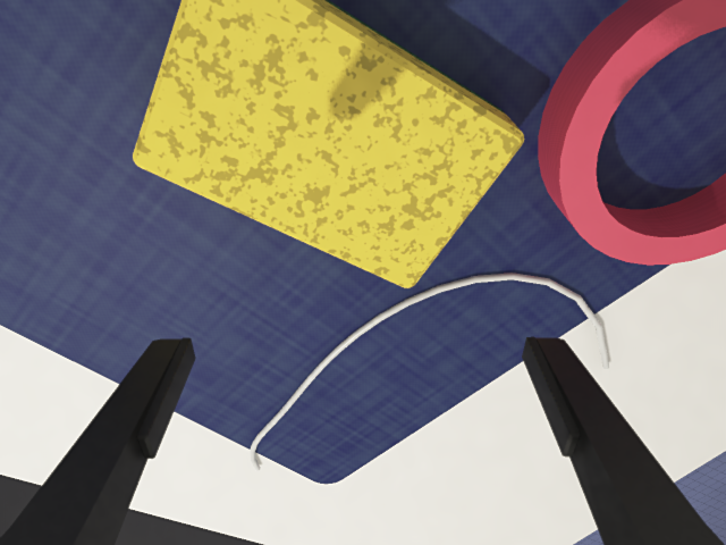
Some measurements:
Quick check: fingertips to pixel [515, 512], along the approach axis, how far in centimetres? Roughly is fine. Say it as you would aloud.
eleven centimetres
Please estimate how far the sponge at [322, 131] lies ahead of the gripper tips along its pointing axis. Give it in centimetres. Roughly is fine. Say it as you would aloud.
seven centimetres
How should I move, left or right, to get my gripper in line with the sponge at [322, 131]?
left
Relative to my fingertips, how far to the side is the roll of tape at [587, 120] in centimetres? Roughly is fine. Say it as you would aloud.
eight centimetres right
